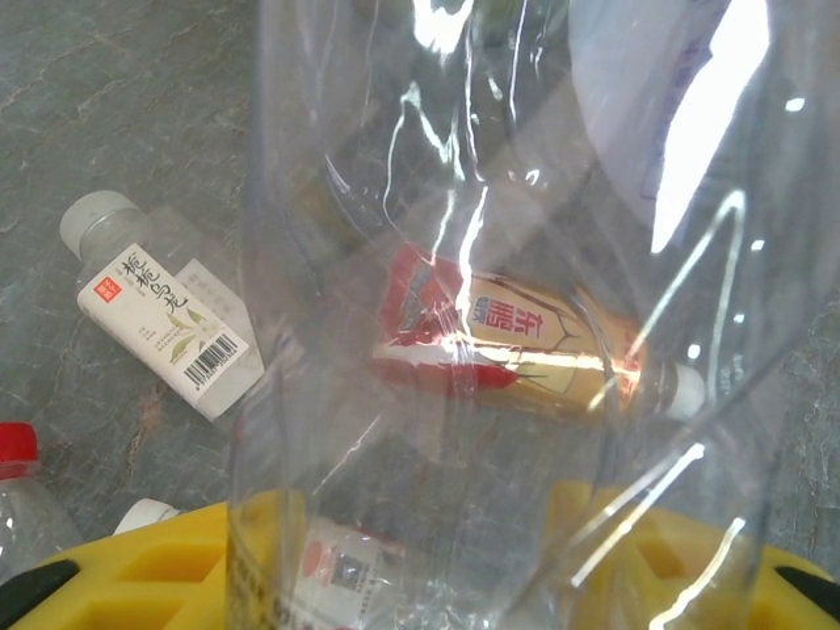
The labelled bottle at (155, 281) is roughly 128mm across.
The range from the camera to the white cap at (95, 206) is 261mm.
